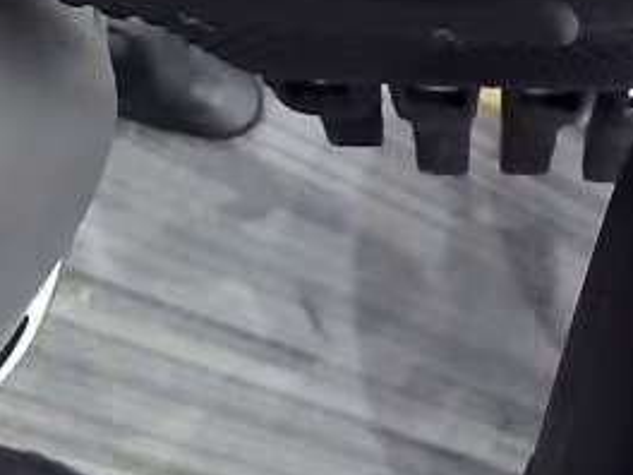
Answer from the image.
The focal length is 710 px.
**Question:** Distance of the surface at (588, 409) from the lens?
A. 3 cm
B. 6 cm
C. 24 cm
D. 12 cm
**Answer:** B

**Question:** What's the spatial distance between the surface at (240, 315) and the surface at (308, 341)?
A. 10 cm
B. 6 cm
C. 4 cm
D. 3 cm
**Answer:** B

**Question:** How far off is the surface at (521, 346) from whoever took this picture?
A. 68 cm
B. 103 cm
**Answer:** A

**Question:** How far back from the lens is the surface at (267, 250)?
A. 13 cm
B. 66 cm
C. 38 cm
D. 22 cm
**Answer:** B

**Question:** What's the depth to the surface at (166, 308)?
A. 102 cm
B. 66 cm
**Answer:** B

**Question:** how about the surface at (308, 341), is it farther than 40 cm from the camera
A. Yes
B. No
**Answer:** A

